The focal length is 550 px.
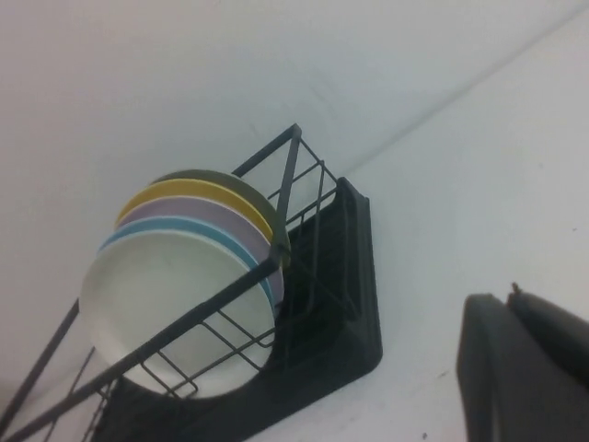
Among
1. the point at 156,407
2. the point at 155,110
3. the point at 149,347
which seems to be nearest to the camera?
the point at 149,347

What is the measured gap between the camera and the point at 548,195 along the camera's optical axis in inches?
17.83

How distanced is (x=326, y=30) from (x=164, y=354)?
0.42 m

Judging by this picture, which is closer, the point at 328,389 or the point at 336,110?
the point at 328,389

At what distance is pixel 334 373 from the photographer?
45.6 centimetres

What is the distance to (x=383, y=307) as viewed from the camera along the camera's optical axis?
500 mm

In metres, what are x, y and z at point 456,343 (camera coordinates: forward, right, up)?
(0.404, 0.122, -0.084)

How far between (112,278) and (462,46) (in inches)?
19.53

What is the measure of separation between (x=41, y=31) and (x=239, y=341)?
1.448ft

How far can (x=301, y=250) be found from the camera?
61.3 centimetres

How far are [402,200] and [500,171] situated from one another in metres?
0.12

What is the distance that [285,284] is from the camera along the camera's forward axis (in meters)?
0.55

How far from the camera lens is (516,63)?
2.215 feet

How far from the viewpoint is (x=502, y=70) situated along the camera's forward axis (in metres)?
0.69

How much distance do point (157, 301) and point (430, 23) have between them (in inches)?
18.06

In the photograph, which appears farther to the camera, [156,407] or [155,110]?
[155,110]

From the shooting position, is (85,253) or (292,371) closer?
(292,371)

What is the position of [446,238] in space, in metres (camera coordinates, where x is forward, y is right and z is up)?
(0.508, 0.145, -0.011)

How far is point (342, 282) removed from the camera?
48.1 centimetres

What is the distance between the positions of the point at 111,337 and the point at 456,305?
0.32 metres

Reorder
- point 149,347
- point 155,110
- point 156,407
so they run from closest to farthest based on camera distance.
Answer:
point 149,347 < point 156,407 < point 155,110

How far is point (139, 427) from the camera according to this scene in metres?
0.56

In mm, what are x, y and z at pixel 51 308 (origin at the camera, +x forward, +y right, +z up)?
(846, -355, -123)
